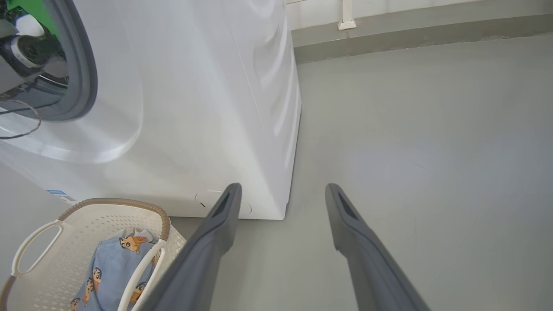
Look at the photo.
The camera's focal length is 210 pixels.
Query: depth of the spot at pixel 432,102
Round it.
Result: Somewhere near 54 cm.
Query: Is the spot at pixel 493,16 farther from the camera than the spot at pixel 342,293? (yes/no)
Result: Yes
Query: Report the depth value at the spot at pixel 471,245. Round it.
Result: Roughly 31 cm from the viewpoint.
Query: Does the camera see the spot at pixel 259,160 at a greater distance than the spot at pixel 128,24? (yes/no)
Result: Yes
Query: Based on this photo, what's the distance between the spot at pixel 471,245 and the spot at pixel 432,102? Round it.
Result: roughly 37 cm
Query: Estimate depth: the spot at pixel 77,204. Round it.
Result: The depth is 40 cm.
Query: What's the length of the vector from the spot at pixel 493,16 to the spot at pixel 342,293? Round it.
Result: ~98 cm
